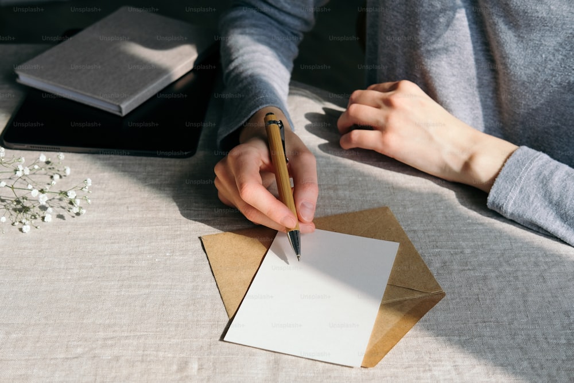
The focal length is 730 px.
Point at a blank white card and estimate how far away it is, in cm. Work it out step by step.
Position in the image: (317, 297)
Edge pixels: (225, 340), (396, 254)
Span in the image = √((396 - 225)² + (340 - 254)²) = 191 px
Actual span ≈ 14.6 cm
Depth = focal length × actual span / span in the image = 730 × 14.6 / 191 = 55.8 cm
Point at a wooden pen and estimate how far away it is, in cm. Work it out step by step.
Position in the image: (282, 175)
Edge pixels: (270, 112), (299, 259)
Span in the image = √((299 - 270)² + (259 - 112)²) = 150 px
Actual span ≈ 12.7 cm
Depth = focal length × actual span / span in the image = 730 × 12.7 / 150 = 61.8 cm
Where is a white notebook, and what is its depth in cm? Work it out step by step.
Position in the image: (120, 60)
Edge pixels: (20, 82), (214, 39)
Span in the image = √((214 - 20)² + (82 - 39)²) = 199 px
Actual span ≈ 21.1 cm
Depth = focal length × actual span / span in the image = 730 × 21.1 / 199 = 77.4 cm
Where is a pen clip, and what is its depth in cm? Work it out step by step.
Position in the image: (283, 138)
Edge pixels: (279, 120), (287, 163)
Span in the image = √((287 - 279)² + (163 - 120)²) = 44 px
Actual span ≈ 3.9 cm
Depth = focal length × actual span / span in the image = 730 × 3.9 / 44 = 64.7 cm
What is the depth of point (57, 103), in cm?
73.8
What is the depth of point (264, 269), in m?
0.581
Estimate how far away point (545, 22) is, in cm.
66.3
